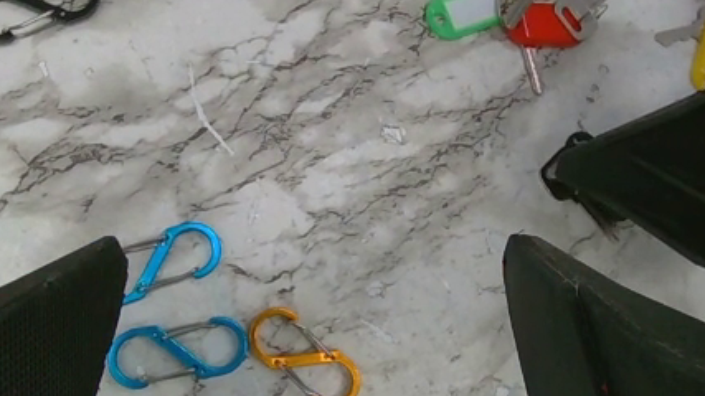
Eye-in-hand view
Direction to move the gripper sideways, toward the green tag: right.
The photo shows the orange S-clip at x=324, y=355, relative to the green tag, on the left.
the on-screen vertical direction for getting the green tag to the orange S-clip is down
